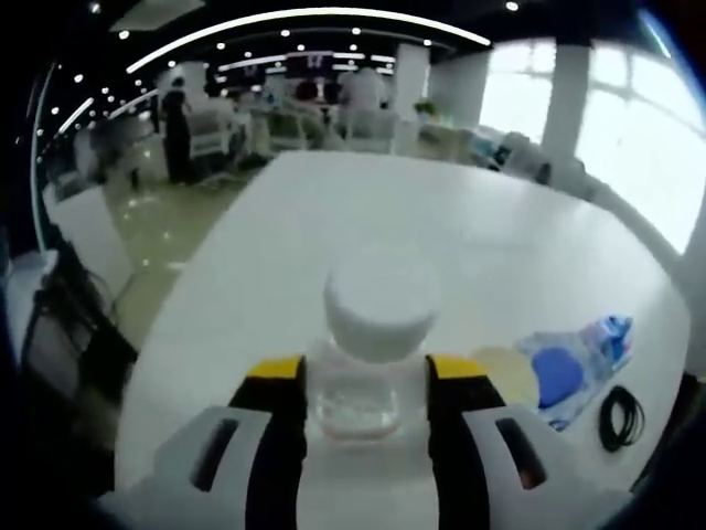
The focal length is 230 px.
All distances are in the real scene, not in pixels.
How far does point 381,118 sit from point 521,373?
2.310 meters

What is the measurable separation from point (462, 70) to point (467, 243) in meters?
5.379

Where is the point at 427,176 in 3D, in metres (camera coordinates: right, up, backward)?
(0.206, 0.264, -0.694)

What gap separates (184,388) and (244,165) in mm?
3144

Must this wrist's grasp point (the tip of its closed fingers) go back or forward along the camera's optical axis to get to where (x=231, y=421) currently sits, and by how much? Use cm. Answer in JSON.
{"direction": "back", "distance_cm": 7.2}

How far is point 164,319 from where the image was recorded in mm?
214

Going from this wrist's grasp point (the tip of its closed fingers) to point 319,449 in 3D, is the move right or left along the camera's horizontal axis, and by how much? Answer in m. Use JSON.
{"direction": "left", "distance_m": 0.033}

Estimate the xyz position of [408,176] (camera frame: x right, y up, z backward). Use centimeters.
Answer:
(14.0, 25.2, -67.1)

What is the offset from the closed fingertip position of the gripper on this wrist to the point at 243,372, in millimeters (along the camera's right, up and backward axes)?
(-116, -62, -67)

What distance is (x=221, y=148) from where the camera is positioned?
1.985 meters

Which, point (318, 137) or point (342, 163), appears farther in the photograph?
point (318, 137)

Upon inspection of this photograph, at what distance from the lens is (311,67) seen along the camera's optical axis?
214.9 cm

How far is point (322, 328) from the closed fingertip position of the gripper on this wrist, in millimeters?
131

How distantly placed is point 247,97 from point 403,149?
228.1 centimetres

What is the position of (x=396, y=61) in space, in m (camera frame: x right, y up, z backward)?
(0.758, 4.414, -3.803)

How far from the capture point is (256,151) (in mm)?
2581

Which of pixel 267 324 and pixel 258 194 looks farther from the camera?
pixel 258 194

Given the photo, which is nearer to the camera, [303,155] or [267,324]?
[267,324]

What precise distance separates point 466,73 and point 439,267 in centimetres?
533.7

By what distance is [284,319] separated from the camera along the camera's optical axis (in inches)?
9.79

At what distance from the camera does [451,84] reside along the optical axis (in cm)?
390.7

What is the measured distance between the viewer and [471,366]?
3.41 inches

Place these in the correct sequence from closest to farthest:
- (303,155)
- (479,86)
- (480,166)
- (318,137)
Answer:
1. (303,155)
2. (318,137)
3. (480,166)
4. (479,86)

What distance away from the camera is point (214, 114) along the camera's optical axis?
67.27 inches

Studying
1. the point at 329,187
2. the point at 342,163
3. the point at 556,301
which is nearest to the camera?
the point at 556,301

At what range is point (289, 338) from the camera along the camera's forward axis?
231 millimetres

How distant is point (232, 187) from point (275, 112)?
1.203 meters
